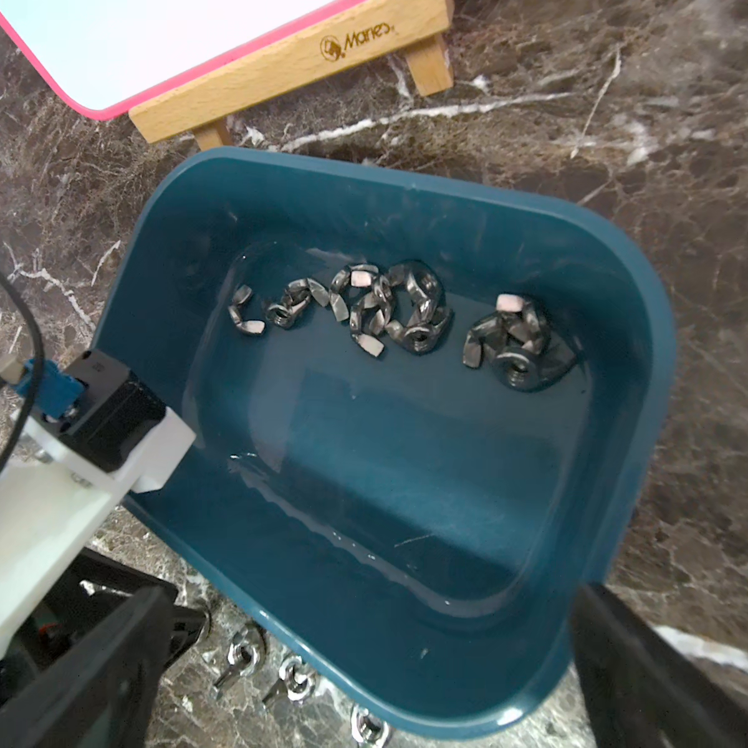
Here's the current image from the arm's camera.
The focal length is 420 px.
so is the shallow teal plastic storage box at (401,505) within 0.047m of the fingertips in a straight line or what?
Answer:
nope
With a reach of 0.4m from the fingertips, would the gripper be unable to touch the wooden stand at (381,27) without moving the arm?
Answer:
nope
